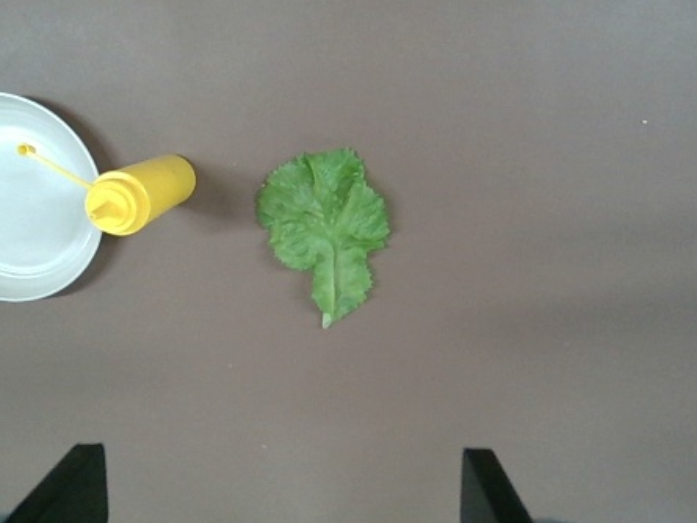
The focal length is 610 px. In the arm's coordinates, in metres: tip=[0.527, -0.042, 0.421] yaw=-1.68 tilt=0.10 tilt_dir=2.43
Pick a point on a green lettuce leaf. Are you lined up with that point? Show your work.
Green lettuce leaf: at (323, 216)
Spot straight below the gripper: (337, 220)
Offset right in the picture ≈ -0.013 m
Offset up in the picture ≈ 0.004 m
Picture right, in the arm's axes = (cos(yaw), sin(yaw)) = (cos(-1.68), sin(-1.68)) = (-0.109, -0.994)
Picture up, in the arm's axes = (-sin(yaw), cos(yaw)) = (0.994, -0.109)
Move = offset right × picture right + offset up × picture up = -0.013 × (-0.109, -0.994) + 0.004 × (0.994, -0.109) = (0.005, 0.012) m
New position = tip + move = (0.527, -0.042) + (0.005, 0.012) = (0.532, -0.030) m
Distance to move = √(0.005² + 0.012²) = 0.013 m
Lined up (within 0.02 m)? 0.013 < 0.02, so yes
